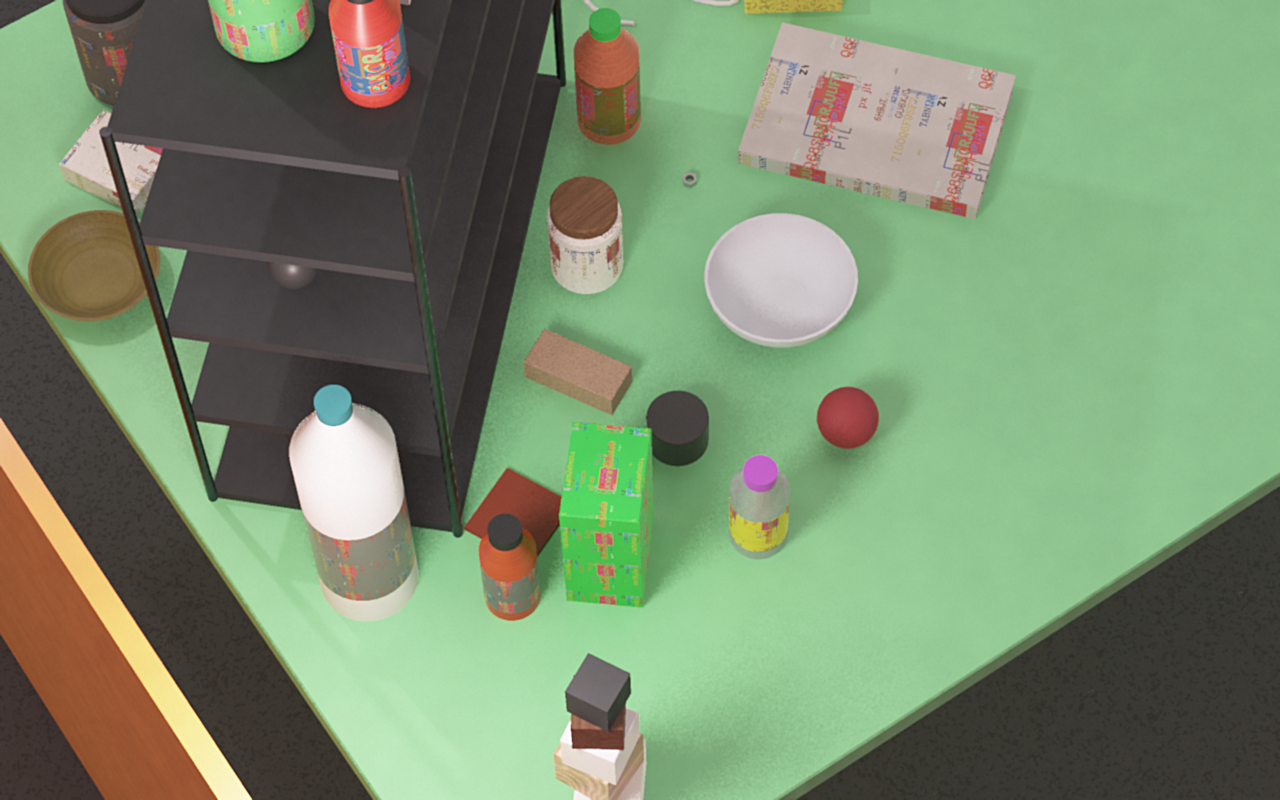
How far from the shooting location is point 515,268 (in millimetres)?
2805

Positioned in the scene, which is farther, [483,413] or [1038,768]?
[1038,768]

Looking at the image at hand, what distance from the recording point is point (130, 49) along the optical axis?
2843 mm

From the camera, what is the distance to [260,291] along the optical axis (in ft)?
8.09

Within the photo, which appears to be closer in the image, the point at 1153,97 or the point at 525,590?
the point at 525,590

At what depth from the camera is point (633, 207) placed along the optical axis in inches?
112.30

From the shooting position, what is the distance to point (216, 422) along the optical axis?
257.4 centimetres

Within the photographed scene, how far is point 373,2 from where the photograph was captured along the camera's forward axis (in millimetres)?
2131

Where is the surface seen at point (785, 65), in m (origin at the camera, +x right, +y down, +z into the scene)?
(0.142, -0.327, 2.909)

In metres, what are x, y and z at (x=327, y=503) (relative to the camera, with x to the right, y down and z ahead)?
(-0.257, 0.085, 2.448)

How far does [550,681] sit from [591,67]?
59.3 centimetres

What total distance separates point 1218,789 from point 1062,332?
873 millimetres

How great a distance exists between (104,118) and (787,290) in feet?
2.25

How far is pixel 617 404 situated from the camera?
273.6 cm

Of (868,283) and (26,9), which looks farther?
(26,9)

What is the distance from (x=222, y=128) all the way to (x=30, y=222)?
704 mm

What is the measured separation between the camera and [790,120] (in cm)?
287.6

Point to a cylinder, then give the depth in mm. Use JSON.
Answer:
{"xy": [678, 427], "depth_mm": 2680}
